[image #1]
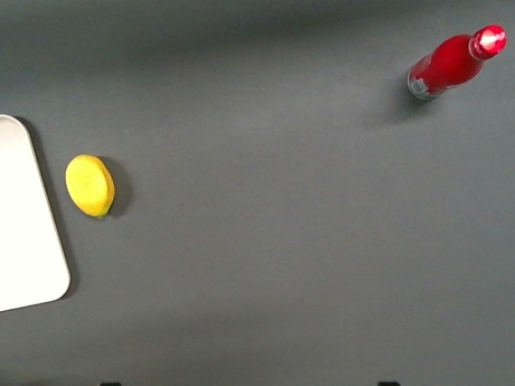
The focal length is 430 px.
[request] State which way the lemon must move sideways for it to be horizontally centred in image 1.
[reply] right
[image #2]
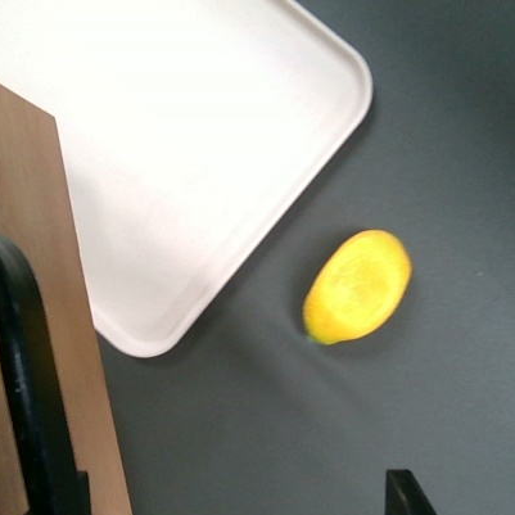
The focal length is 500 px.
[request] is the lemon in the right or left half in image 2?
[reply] right
